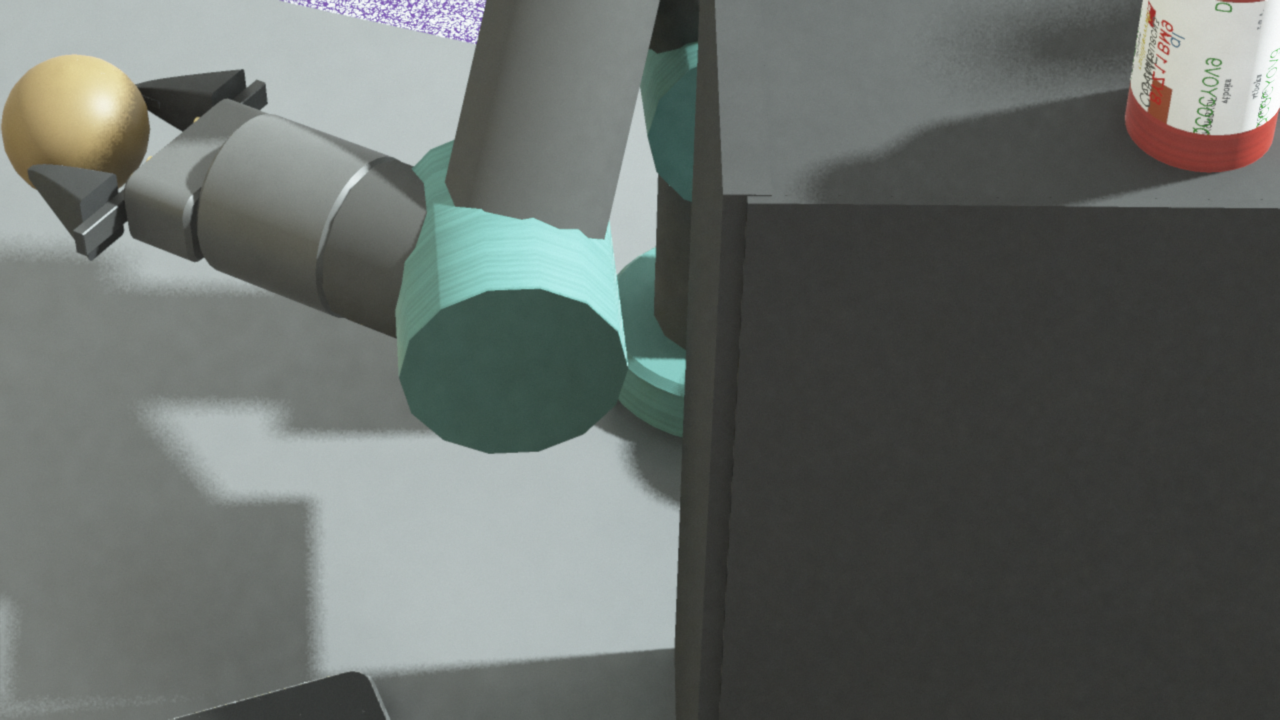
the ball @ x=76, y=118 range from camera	4.6 feet
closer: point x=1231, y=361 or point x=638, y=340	Point x=1231, y=361
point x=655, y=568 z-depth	4.8 feet
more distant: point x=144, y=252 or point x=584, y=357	Point x=144, y=252
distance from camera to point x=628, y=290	5.1 feet
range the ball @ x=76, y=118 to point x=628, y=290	1.0 feet
